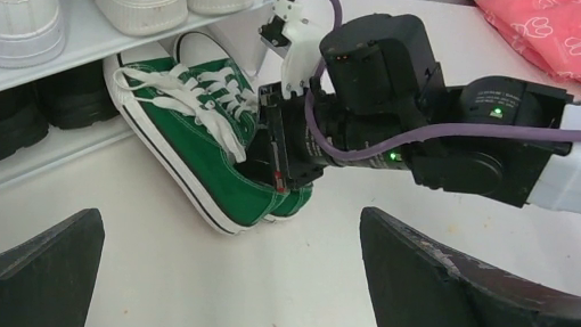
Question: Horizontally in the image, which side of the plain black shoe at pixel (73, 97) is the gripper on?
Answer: right

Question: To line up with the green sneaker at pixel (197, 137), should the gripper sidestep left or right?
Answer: left

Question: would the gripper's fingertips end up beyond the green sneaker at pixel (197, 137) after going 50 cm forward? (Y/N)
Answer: Y

